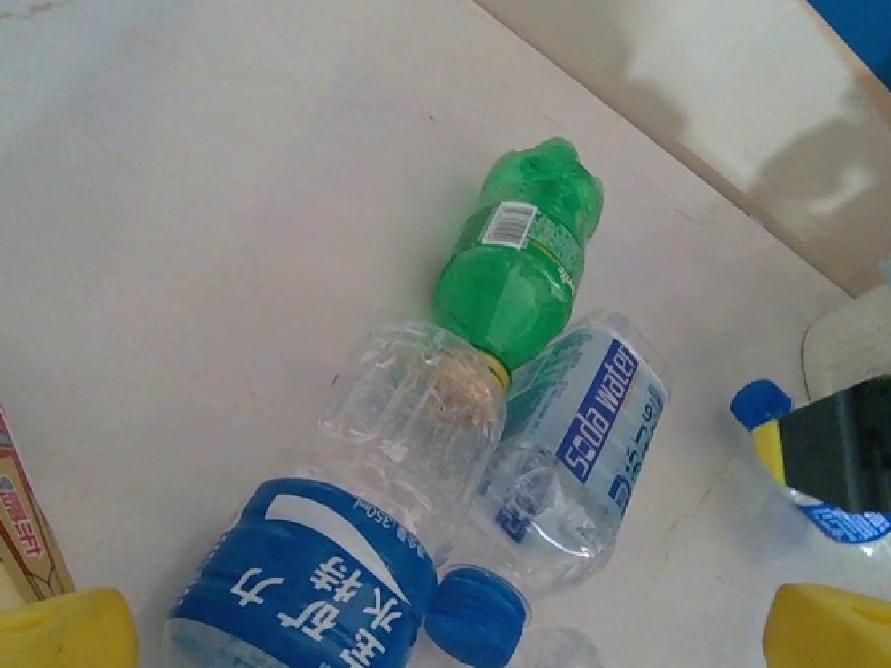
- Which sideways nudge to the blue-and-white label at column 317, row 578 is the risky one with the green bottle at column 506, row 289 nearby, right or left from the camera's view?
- Right.
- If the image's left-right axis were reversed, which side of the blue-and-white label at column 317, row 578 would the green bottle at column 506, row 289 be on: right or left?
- Left.
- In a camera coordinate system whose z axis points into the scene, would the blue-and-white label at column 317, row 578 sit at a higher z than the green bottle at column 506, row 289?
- No.
